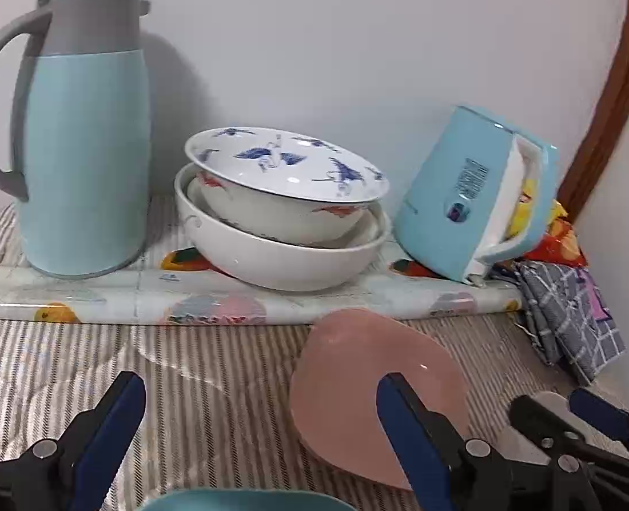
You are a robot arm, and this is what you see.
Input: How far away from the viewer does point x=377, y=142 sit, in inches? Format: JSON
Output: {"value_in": 17}
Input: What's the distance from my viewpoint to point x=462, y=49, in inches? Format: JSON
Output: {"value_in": 15}
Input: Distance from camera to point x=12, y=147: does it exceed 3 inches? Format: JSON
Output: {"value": true}
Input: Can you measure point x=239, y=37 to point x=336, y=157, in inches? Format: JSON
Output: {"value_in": 6}
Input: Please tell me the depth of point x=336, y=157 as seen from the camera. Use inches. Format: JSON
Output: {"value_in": 14}
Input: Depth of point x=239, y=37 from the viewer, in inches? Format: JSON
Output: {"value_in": 12}
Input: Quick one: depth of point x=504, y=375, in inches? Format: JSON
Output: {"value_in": 13}
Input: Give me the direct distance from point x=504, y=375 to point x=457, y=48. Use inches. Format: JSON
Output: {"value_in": 16}
